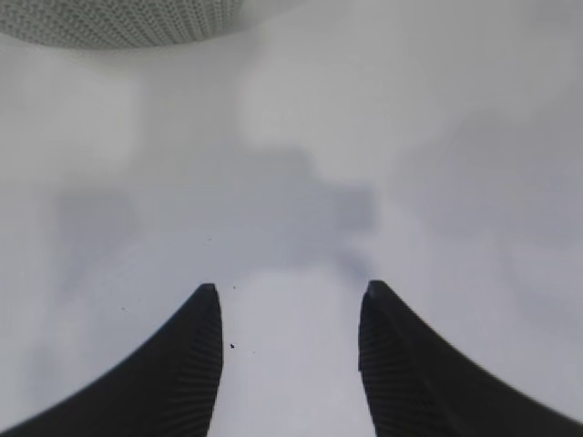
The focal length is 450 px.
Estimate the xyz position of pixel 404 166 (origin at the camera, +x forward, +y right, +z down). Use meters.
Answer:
(0.240, 0.059, -0.019)

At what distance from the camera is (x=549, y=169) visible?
0.241m

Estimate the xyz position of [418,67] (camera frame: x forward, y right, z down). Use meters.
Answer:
(0.246, 0.069, -0.073)

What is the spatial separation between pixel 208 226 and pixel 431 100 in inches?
5.43

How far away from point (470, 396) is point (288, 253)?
0.166 m

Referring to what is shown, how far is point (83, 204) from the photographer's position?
0.233 metres

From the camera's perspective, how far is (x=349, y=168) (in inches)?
9.40

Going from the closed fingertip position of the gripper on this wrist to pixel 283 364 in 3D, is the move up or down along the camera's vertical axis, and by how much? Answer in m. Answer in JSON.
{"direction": "down", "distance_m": 0.057}

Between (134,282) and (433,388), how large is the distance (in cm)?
18.8

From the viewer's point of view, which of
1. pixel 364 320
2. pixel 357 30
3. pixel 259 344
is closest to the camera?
pixel 364 320

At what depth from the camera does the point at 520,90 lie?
246 millimetres

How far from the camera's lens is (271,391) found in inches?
8.81

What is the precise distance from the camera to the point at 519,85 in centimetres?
24.7

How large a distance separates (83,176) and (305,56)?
0.134m

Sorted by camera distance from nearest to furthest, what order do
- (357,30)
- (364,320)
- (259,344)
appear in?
(364,320) → (259,344) → (357,30)

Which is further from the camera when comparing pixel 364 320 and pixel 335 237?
pixel 335 237

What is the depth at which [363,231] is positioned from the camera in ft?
0.770

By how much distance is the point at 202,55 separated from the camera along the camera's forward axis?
0.802ft

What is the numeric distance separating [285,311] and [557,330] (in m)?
0.140

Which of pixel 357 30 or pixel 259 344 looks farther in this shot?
pixel 357 30

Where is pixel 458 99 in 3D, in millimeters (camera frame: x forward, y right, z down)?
(245, 90, -55)

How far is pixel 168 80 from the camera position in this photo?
242 mm

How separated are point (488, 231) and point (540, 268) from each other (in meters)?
0.032

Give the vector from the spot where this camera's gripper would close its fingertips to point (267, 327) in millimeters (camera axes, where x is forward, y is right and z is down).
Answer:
(106, -12, 39)

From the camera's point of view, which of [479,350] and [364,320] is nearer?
[364,320]

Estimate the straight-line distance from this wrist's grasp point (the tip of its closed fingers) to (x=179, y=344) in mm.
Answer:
41

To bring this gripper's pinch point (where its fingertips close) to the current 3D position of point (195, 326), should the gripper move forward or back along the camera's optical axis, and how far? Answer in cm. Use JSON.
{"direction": "back", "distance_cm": 2.9}
